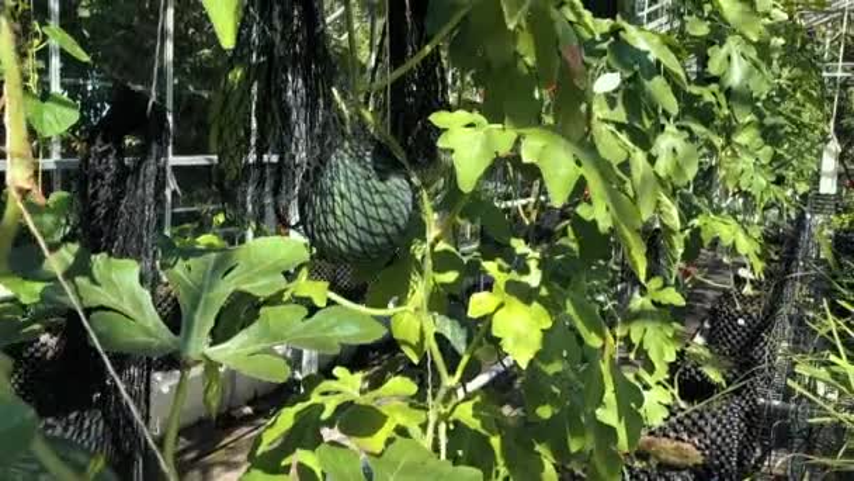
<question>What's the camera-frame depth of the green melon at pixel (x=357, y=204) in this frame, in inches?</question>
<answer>84.1 in</answer>
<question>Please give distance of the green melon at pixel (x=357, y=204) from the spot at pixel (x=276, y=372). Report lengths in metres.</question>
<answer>0.448 m</answer>
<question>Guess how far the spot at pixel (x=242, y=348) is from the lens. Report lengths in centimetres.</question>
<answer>180.5 cm</answer>
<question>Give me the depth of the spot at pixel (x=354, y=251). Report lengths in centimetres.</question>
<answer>218.8 cm</answer>
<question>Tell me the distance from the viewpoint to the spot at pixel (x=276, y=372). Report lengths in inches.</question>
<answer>68.9 in</answer>
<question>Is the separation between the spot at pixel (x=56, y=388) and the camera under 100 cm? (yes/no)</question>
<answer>No</answer>
